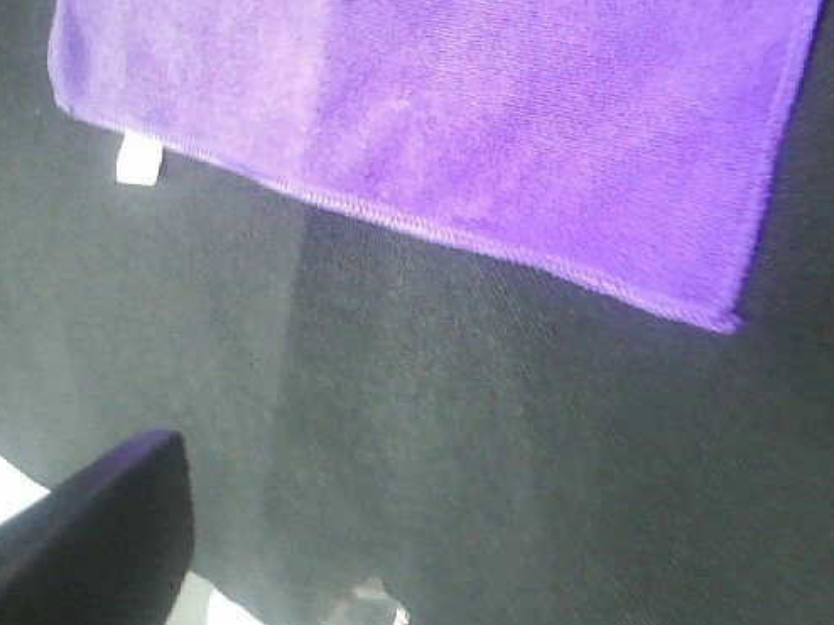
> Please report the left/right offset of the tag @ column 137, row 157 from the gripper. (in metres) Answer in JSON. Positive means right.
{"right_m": -0.148}
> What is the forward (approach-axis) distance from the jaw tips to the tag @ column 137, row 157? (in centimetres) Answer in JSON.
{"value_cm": 24.7}
